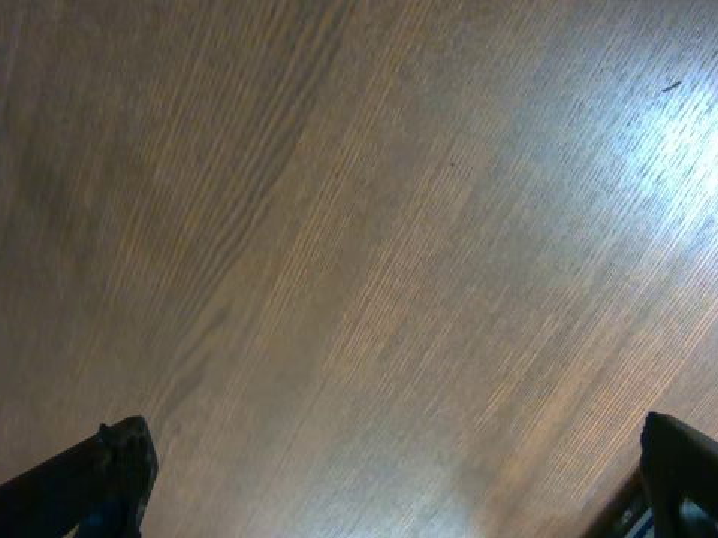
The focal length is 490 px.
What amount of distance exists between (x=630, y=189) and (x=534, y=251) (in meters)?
0.064

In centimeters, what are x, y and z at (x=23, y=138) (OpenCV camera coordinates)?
(-18.3, -7.2, 27.4)

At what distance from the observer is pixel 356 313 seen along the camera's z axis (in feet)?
0.994

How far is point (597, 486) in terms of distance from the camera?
34.4 cm

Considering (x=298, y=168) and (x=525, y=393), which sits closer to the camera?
(x=298, y=168)

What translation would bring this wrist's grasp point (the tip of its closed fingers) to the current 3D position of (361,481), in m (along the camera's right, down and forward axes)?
(-0.003, 0.119, 0.254)

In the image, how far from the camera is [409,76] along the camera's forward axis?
0.836ft

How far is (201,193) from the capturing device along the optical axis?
0.921ft

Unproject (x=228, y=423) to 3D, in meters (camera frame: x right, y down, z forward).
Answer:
(-0.088, 0.105, 0.335)

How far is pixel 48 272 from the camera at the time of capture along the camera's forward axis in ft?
0.989

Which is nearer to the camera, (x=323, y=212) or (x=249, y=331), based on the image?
(x=323, y=212)

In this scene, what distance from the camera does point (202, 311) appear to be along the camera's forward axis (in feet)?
1.006

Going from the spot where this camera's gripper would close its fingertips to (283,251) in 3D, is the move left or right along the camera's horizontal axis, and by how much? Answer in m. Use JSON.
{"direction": "left", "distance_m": 0.049}

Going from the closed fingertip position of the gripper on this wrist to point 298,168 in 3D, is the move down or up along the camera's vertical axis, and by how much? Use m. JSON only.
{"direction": "up", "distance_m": 0.091}

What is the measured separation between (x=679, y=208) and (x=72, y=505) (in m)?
0.312

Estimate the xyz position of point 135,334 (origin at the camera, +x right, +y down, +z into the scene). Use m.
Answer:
(-0.141, 0.041, 0.314)

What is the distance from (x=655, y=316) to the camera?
11.66 inches

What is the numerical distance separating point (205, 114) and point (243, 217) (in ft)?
0.194

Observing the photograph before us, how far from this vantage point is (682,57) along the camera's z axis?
0.803 ft

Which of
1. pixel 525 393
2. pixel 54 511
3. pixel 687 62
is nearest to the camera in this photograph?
pixel 54 511

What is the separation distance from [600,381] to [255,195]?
25.2 centimetres

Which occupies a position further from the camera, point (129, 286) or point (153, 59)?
point (129, 286)

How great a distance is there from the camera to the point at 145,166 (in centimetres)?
27.7

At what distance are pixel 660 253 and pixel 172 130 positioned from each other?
0.956 ft

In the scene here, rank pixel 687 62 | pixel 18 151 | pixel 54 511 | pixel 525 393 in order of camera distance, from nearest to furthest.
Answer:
1. pixel 54 511
2. pixel 687 62
3. pixel 18 151
4. pixel 525 393

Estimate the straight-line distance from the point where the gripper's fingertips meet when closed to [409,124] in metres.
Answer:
0.204

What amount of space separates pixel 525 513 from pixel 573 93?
0.295 metres
